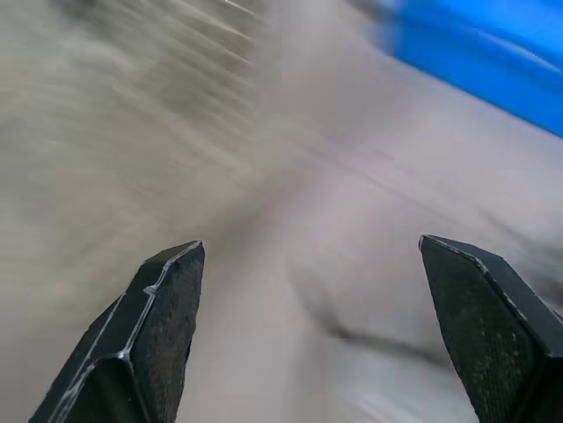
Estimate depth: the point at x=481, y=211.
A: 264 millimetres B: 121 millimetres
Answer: A
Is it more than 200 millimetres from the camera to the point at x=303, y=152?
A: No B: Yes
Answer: B
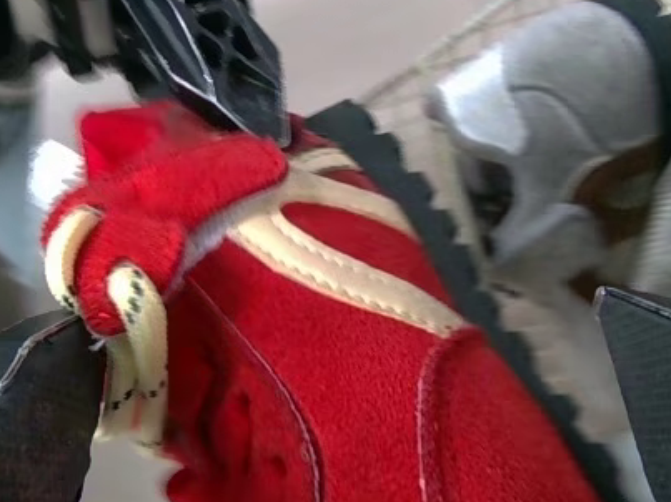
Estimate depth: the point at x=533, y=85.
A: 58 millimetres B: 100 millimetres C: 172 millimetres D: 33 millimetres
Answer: C
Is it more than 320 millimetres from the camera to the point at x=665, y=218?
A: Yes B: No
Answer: B
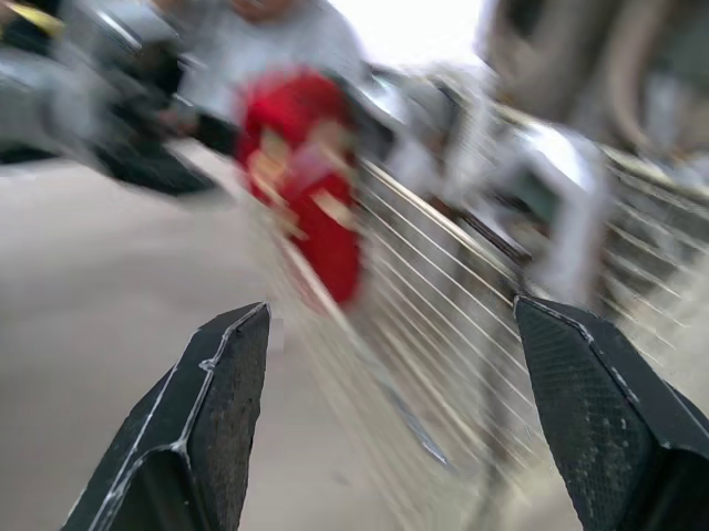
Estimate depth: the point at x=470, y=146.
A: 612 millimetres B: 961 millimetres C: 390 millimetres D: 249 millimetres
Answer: D
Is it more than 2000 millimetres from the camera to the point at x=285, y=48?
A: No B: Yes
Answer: A
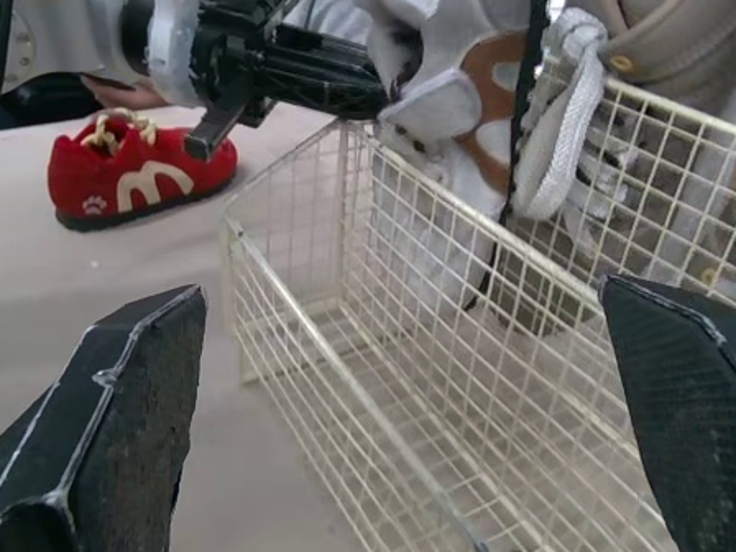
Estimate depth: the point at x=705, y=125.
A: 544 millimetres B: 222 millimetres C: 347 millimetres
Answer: B
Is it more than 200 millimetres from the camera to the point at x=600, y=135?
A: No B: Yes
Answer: B
